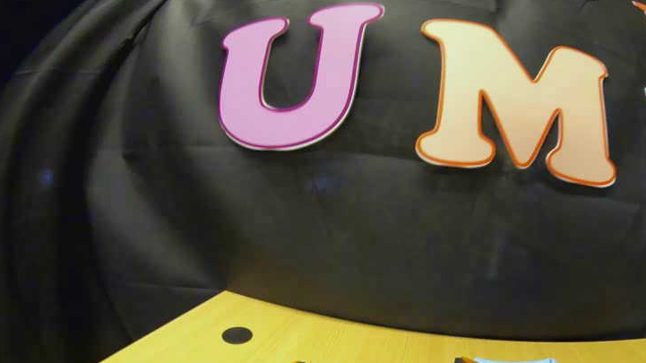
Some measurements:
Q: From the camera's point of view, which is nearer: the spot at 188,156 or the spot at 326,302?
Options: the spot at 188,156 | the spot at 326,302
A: the spot at 326,302
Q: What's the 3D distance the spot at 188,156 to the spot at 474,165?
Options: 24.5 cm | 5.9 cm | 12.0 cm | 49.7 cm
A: 49.7 cm
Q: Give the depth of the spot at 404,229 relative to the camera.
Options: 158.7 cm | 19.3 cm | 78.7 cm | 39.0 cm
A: 39.0 cm
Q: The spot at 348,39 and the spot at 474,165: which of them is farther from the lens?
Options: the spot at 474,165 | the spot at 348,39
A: the spot at 348,39
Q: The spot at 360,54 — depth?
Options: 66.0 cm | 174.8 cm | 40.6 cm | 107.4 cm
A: 40.6 cm
